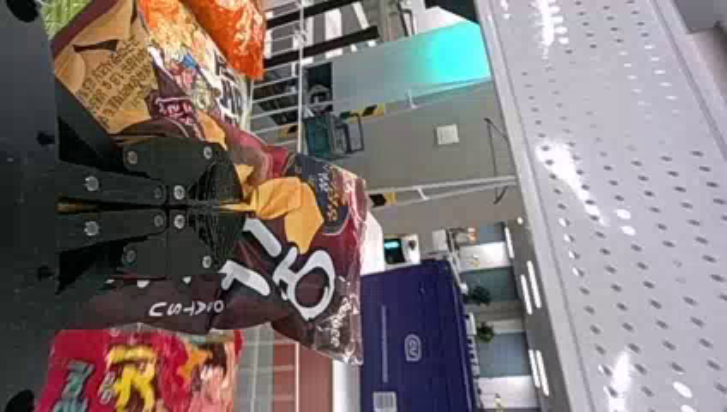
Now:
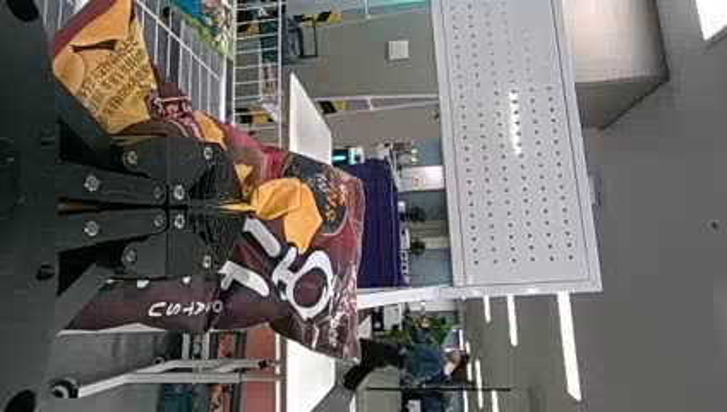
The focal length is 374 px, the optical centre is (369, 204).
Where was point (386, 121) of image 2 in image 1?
[441, 208]
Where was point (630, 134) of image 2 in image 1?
out of view
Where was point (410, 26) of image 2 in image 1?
[459, 110]
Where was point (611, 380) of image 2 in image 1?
out of view
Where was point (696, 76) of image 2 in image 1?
out of view
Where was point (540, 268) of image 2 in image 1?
out of view
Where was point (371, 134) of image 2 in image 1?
[424, 221]
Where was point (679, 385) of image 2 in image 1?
out of view
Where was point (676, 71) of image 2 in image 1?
out of view
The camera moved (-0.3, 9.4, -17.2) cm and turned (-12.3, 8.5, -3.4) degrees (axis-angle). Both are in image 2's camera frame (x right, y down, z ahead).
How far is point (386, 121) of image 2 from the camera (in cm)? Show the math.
Same point in image 1: (441, 208)
Lens distortion: small
Without the rotation = (441, 208) rotated by (12.3, -8.5, 3.4) degrees = (387, 130)
Shift in y = 130 − 121 = 9 px, too small to triangulate
Estimated depth ≈ 257.0 cm
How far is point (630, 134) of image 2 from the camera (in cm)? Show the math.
Same point in image 1: out of view, so can't triangulate
Estimated depth ≈ 250.8 cm
